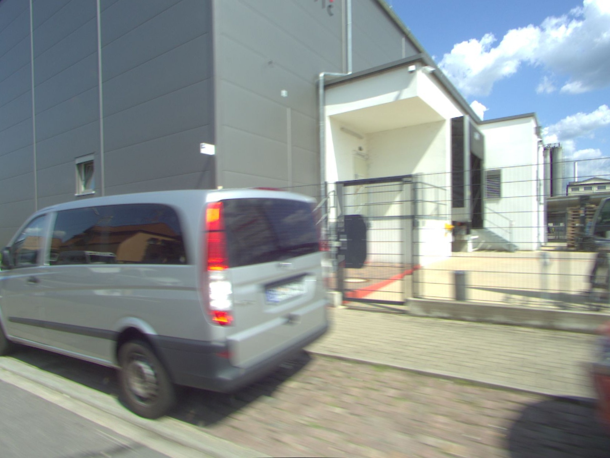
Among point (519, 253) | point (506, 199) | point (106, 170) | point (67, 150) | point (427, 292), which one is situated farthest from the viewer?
point (506, 199)

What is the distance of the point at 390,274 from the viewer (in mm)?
9255

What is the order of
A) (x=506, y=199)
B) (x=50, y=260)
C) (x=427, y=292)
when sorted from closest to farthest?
(x=50, y=260)
(x=427, y=292)
(x=506, y=199)

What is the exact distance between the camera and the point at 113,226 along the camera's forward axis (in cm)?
338

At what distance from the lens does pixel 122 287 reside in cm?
315

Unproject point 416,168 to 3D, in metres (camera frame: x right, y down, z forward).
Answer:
(3.96, -2.07, 13.42)

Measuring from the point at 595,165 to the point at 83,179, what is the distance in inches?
528

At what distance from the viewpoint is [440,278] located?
8.89 metres

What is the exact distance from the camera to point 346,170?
1307 centimetres

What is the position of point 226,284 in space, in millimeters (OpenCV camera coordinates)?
(-586, 396, 2777)

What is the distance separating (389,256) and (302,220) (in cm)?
744

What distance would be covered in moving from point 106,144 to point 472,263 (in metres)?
11.4

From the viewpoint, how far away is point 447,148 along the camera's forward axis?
1288 cm

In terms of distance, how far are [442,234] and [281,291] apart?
10.0 meters

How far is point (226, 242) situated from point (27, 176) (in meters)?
16.1

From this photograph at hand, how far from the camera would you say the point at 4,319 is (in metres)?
4.51

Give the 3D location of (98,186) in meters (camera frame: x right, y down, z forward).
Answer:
(-6.41, -1.26, 11.50)

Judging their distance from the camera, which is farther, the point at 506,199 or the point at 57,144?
the point at 506,199

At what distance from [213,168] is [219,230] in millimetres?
5997

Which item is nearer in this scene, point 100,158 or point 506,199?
point 100,158

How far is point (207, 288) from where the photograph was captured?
2685 millimetres

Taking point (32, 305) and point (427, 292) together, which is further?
point (427, 292)

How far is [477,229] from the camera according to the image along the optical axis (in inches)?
608
